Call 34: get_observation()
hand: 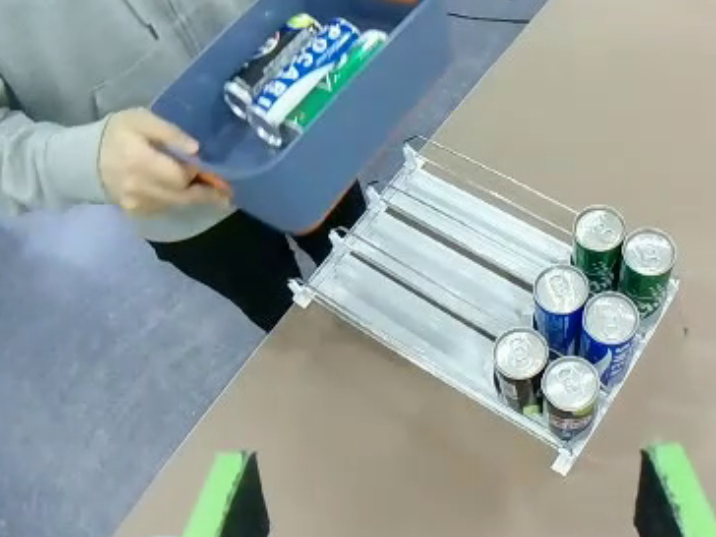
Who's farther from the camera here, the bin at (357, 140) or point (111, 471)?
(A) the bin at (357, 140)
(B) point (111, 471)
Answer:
B
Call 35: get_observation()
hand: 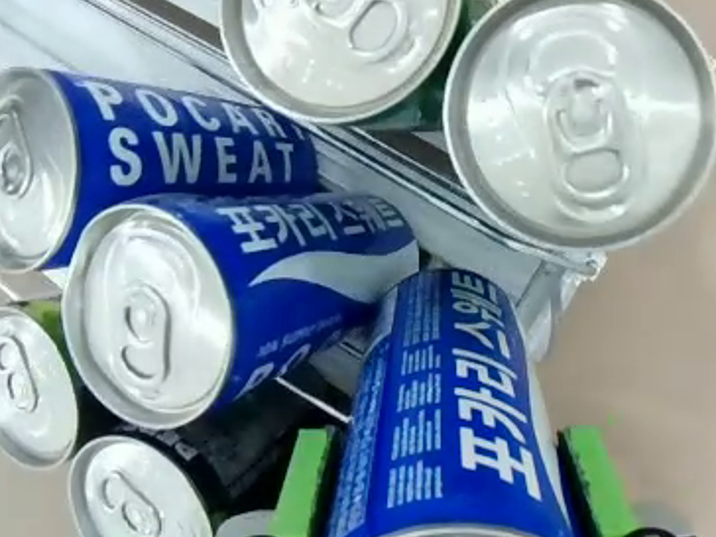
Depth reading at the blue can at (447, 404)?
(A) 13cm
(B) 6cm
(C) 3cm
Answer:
A
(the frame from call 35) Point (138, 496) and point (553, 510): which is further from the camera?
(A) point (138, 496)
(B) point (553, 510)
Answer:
A
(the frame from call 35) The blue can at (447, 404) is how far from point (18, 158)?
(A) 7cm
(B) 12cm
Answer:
B
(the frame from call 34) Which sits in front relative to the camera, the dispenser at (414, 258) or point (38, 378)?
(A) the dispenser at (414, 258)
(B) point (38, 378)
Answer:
A
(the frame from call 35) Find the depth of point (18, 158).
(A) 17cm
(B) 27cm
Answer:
A
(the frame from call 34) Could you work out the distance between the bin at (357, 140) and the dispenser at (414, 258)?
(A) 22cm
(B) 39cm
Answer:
A
